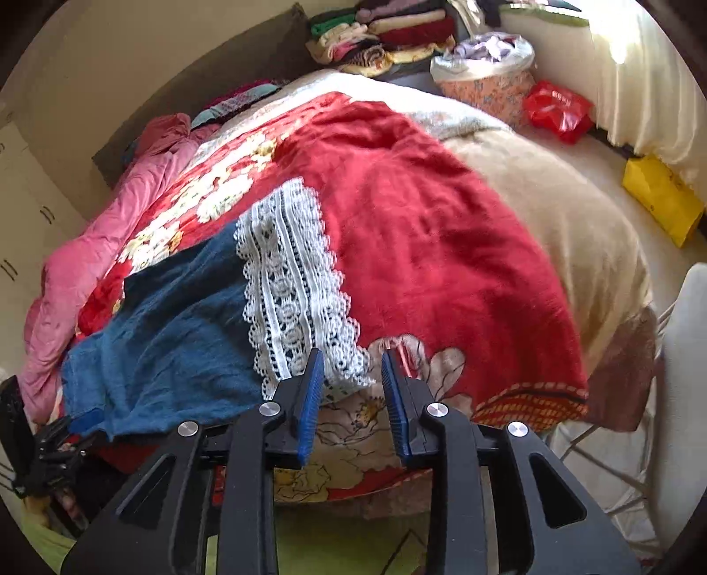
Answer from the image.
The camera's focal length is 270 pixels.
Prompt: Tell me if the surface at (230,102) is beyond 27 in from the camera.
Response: Yes

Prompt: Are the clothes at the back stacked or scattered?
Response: They are stacked in piles.

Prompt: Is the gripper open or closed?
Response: It is open.

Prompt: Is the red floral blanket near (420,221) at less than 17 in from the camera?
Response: Yes

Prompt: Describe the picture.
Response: A gripper faces a bed with a red floral cover, a blue cloth with white lace and a pink blanket, with piles of clothes and bags in the background.

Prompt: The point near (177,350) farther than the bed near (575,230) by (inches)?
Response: By about 2.5 in.

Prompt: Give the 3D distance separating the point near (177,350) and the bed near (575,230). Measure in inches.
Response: Close to 14.1 in.

